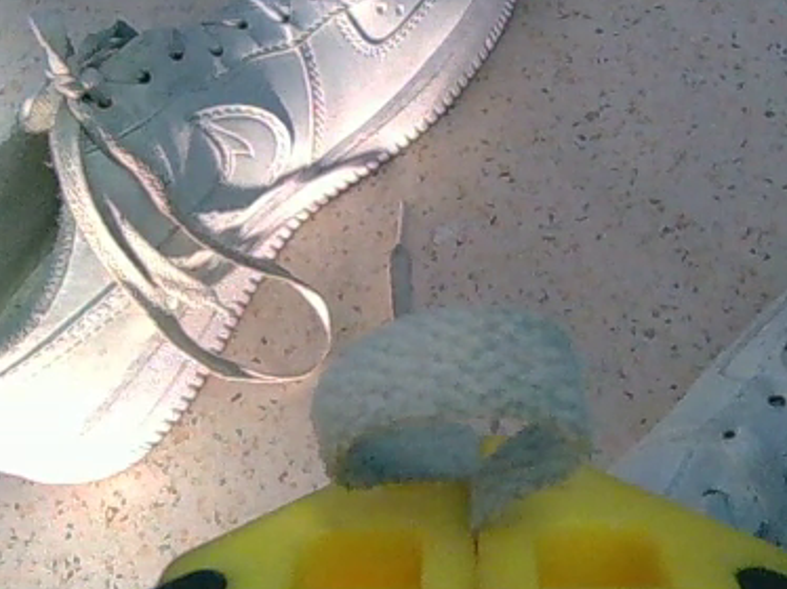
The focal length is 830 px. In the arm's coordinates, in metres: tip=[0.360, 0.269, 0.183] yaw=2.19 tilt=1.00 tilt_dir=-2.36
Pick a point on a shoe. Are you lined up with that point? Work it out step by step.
Shoe: at (49, 318)
Where the gripper would land, going straight down: (478, 480)
Gap right in the image ≈ -0.148 m
Gap up in the image ≈ 0.065 m
Image right, in the arm's axes = (cos(yaw), sin(yaw)) = (cos(2.19), sin(2.19)) = (-0.580, 0.814)
Image up, in the arm's axes = (-sin(yaw), cos(yaw)) = (-0.814, -0.580)
Move = gap right * image right + gap up * image up = -0.148 * (-0.580, 0.814) + 0.065 * (-0.814, -0.580) = (0.033, -0.158) m
Target = tip + move = (0.360, 0.269) + (0.033, -0.158) = (0.393, 0.111) m
Length of the move = sqrt(0.033^2 + (-0.158)^2) = 0.161 m
Lined up (within 0.02 m)? 0.161 >= 0.02, so no
